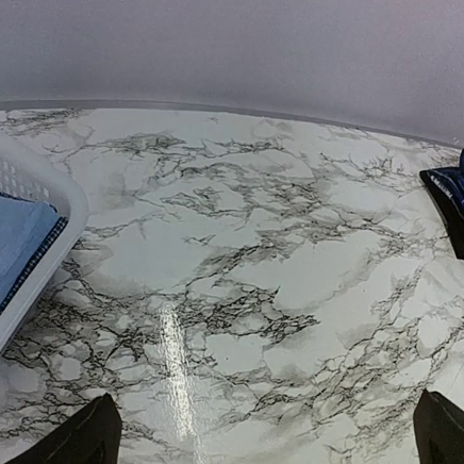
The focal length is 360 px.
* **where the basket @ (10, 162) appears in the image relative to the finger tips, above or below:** above
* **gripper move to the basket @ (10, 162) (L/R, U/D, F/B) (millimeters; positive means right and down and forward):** (-212, -40, +182)
